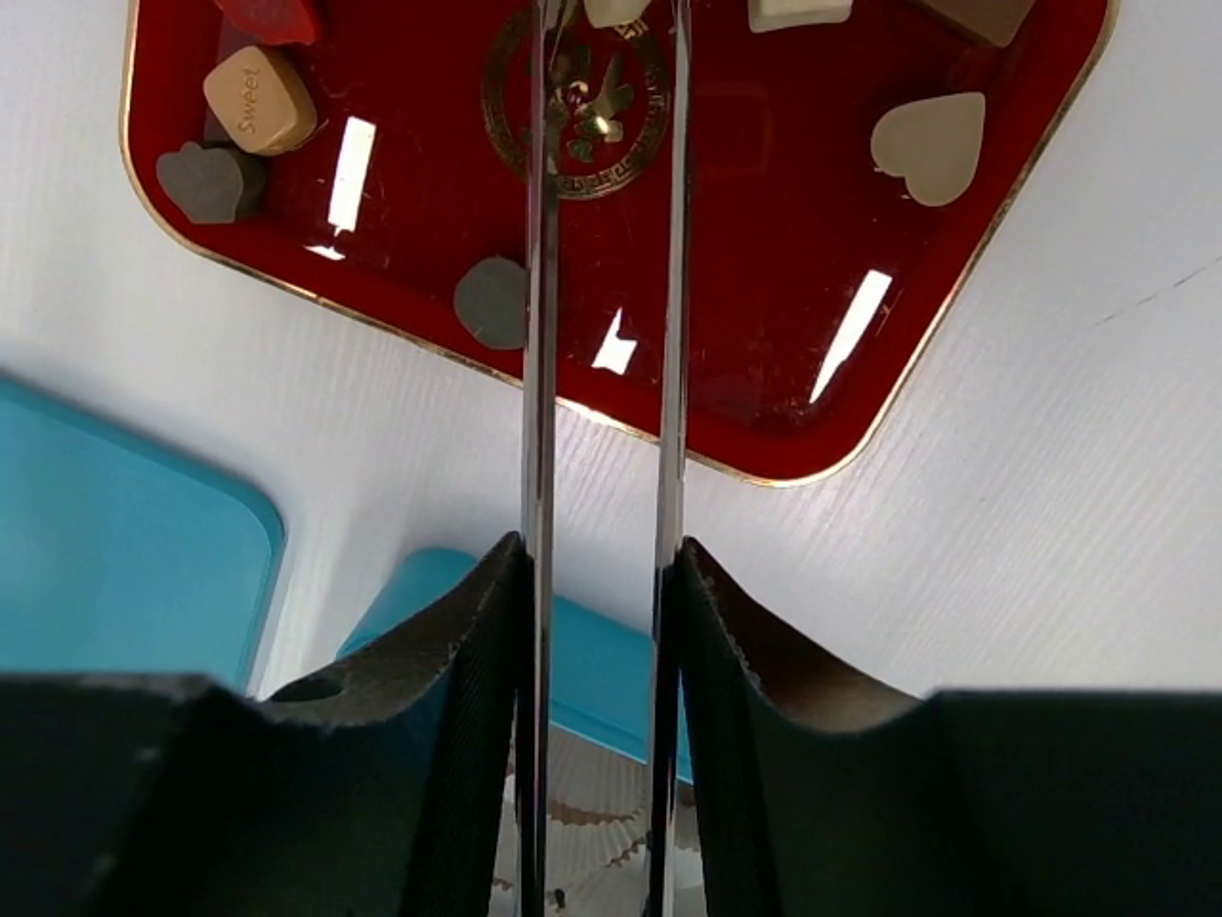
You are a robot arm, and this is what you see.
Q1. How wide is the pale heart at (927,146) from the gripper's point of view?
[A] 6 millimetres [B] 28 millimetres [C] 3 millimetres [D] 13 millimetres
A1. [B]

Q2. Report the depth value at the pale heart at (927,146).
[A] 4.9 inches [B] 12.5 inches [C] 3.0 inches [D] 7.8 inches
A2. [D]

